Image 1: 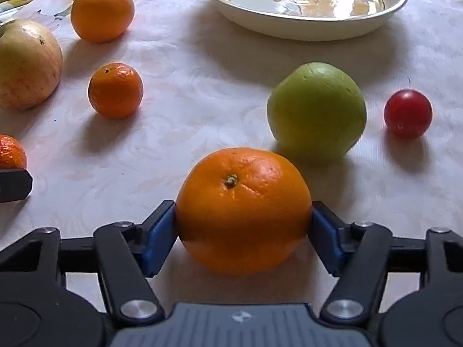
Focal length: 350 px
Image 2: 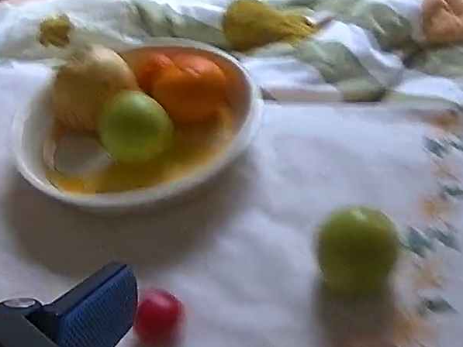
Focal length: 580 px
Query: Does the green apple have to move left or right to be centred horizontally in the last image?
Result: left
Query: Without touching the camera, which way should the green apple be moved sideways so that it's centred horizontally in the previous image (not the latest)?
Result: left
